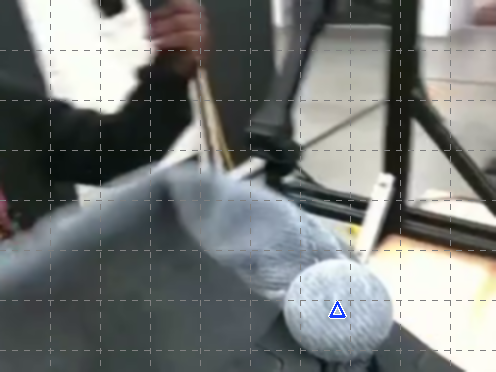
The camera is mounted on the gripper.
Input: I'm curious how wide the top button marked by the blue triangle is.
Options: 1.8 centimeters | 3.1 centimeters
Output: 1.8 centimeters
